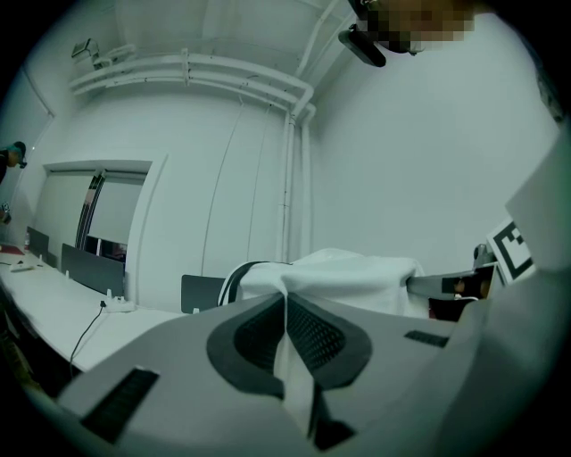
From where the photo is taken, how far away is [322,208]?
4.140ft

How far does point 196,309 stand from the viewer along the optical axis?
63.4cm

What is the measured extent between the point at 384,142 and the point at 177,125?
1700 mm

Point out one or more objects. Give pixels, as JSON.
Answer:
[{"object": "shirt", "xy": [347, 273]}]

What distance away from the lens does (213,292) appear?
695 millimetres

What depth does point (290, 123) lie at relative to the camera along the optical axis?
47.95 inches

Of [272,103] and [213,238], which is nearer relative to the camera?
[213,238]

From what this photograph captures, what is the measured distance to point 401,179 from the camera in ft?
2.10

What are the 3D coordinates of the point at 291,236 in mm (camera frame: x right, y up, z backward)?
(38, -59, -1088)

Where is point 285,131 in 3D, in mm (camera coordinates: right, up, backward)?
(-15, 973, -1176)

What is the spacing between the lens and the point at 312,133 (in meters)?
1.43

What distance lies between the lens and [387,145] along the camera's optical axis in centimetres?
70.6

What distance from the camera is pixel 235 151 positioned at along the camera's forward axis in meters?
1.01

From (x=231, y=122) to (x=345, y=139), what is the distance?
1096 millimetres

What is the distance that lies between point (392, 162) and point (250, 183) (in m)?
1.03

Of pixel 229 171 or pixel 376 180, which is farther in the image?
pixel 229 171

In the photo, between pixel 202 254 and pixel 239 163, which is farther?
pixel 239 163

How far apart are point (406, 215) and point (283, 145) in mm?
1126
